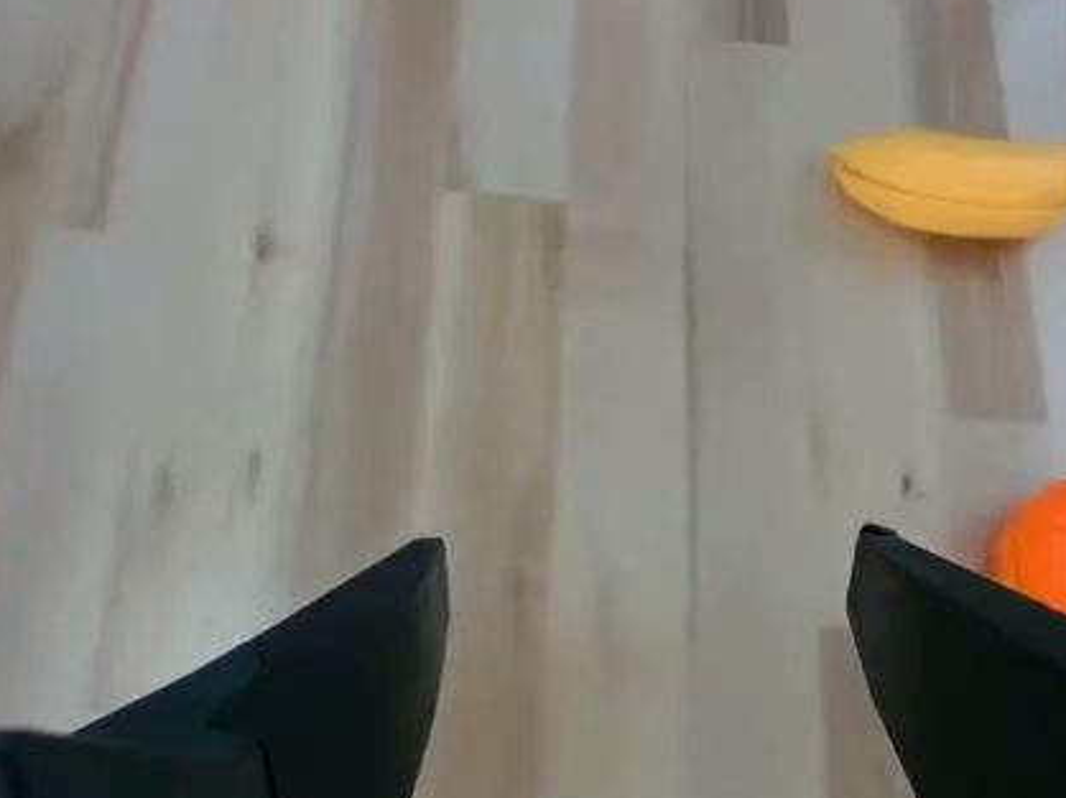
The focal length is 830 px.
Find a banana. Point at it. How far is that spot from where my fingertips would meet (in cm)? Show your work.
Where the fingertips would meet: at (642, 571), depth: about 11.0 cm
Banana: at (962, 182), depth: about 28.6 cm
Ahead = object depth - fingertip depth = 28.6 - 11.0 = 17.6 cm
Right of the fingertips: about 12.8 cm
Down from the fingertips: about -10.4 cm
Straight-line distance = sqrt(ahead^2 + right^2 + down^2) = sqrt(17.6^2 + 12.8^2 + (-10.4)^2) = 24.1 cm
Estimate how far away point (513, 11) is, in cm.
32.0
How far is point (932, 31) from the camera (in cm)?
34.2
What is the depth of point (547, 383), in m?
0.28
